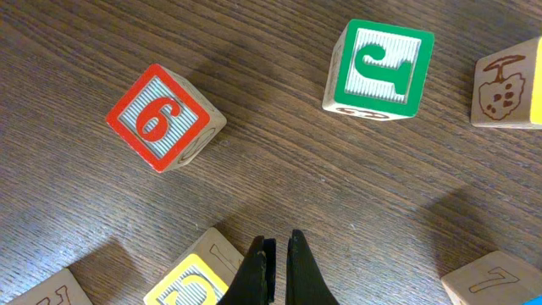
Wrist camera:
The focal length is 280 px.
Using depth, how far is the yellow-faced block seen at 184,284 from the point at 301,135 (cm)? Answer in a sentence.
Going straight from the yellow-faced block seen at 184,284 to the point at 301,135 covers 8.0 centimeters.
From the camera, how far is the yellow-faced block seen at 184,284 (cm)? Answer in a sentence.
The yellow-faced block seen at 184,284 is at a depth of 10.6 centimeters.
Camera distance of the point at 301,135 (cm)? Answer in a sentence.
By my estimate, the point at 301,135 is 13.0 centimeters from the camera.
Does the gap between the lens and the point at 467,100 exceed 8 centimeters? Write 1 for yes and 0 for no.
1
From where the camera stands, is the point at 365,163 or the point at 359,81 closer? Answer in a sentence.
Weighing the point at 365,163 against the point at 359,81 for camera distance, the nearer is the point at 359,81.
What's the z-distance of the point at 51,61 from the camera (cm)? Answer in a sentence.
The point at 51,61 lies at roughly 13.5 centimeters from the camera.
